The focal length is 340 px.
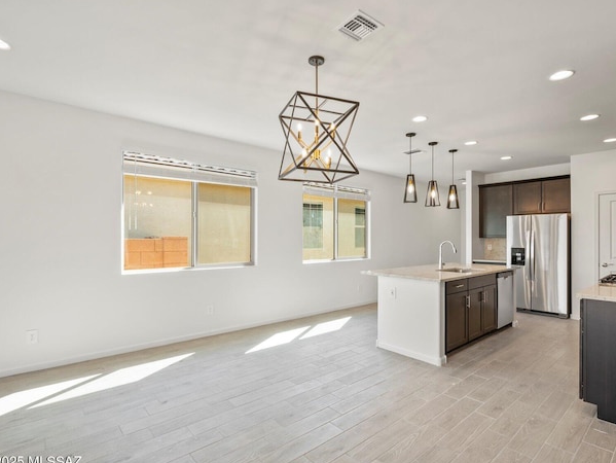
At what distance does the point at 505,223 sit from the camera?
665 centimetres

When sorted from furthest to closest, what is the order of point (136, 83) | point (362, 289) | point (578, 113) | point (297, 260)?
point (362, 289), point (297, 260), point (578, 113), point (136, 83)

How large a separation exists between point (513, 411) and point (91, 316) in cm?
409

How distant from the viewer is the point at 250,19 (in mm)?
2090

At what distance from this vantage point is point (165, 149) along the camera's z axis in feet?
13.8

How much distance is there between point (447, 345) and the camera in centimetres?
368

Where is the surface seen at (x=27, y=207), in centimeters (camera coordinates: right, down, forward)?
(-272, -23, 331)

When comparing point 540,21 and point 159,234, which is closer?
point 540,21

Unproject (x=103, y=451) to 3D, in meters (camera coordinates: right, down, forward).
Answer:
(-1.28, 1.37, 2.11)

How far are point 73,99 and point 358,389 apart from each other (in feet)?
12.7

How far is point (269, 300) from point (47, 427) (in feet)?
9.97

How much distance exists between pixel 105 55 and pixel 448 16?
239 cm

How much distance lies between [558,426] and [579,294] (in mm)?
959

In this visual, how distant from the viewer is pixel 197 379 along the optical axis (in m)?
3.18

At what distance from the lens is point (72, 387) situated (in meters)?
3.00

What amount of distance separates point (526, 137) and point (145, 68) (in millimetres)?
4563

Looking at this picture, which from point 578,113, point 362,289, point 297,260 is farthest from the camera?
point 362,289

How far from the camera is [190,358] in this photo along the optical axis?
12.2 ft

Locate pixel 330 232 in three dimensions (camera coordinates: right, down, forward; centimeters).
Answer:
(42, 1, 629)

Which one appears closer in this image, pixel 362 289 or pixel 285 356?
pixel 285 356

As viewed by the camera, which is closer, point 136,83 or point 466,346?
point 136,83

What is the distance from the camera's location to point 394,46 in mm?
2363

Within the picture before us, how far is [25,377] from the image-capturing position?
10.5 feet
